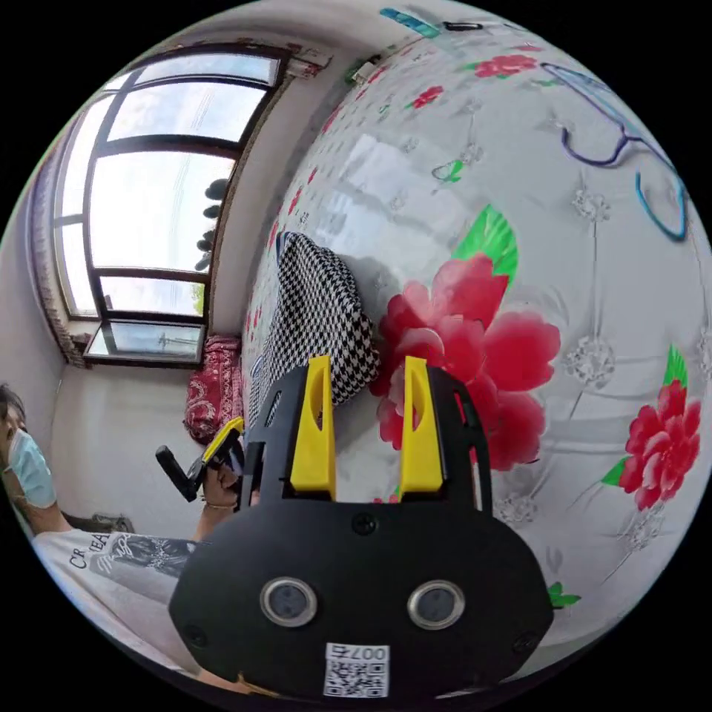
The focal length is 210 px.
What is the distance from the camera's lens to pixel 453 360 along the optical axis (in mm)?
147

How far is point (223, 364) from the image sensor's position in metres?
1.703

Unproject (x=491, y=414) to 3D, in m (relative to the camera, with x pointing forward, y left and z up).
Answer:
(0.120, -0.087, -0.033)

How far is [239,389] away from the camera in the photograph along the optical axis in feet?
5.480

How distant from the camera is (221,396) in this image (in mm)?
1598

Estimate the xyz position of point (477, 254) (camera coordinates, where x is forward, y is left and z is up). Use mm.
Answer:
(131, -89, 83)

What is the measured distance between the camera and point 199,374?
1.603 m

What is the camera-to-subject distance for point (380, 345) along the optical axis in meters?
0.214

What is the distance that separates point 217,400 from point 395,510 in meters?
1.977

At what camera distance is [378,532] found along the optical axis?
0.043m

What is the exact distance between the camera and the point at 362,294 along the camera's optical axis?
0.245 m

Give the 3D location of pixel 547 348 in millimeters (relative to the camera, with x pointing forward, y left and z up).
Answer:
(93, -111, 9)

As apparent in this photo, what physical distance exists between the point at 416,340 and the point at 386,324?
4.4cm

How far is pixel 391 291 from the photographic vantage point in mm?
205
